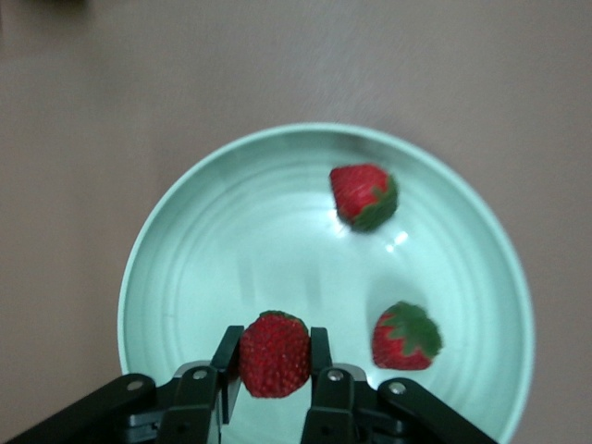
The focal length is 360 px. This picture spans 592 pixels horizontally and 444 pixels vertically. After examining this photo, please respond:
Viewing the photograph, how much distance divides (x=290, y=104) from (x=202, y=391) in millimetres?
155

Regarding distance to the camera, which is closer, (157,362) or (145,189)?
(157,362)

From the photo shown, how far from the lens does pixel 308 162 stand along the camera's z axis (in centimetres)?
18.9

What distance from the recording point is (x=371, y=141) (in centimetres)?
17.6

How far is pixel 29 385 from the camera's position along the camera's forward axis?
0.219 m

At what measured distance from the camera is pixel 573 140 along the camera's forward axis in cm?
18.3

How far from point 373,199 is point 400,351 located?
71mm

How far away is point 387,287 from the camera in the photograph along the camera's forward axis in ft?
0.618

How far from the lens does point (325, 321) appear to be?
0.192 metres

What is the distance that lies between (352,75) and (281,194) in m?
0.078

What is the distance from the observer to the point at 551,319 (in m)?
0.182

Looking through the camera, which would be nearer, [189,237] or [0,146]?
[189,237]

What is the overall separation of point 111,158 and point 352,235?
0.152 meters

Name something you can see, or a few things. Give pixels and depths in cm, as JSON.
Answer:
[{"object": "pale mint-green plate", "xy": [231, 231], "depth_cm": 19.8}]

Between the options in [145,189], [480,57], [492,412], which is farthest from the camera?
[145,189]

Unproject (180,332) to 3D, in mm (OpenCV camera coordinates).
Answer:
(-65, 59, 198)

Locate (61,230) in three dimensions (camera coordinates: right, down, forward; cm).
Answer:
(-14.7, 0.3, 22.0)

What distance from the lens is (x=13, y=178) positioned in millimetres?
226
